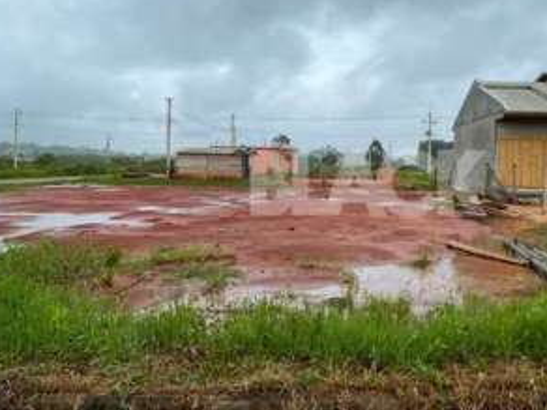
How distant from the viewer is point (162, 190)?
82.4ft

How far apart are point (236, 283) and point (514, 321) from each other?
3.52 metres

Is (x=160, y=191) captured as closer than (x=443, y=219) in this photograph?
No

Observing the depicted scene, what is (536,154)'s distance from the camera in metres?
16.6

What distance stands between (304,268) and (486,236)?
14.4 ft

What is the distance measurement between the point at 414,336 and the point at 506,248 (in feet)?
18.4

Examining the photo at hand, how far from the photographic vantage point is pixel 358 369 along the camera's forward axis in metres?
3.20

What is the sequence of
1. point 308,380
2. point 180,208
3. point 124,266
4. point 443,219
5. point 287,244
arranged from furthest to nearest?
point 180,208 > point 443,219 > point 287,244 > point 124,266 > point 308,380

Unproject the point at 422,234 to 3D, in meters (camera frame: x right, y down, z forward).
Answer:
(2.98, 0.60, 9.77)

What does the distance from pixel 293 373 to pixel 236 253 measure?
5.14 metres

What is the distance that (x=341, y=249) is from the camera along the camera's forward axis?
332 inches

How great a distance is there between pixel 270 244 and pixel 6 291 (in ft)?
15.9

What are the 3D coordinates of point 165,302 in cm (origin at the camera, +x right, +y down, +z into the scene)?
(-99, 95, 535)

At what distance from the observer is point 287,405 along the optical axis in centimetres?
294

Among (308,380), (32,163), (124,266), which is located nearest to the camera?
(308,380)

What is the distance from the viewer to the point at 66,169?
48004 millimetres

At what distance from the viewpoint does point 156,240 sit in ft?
32.2

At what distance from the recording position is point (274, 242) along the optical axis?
9.29 metres

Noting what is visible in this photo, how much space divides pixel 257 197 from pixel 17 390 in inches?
664

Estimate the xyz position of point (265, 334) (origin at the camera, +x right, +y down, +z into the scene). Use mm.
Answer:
(-24, 881, 3607)

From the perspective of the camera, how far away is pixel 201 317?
4095mm

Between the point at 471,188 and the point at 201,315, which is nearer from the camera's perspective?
the point at 201,315

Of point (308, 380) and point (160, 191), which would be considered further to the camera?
point (160, 191)
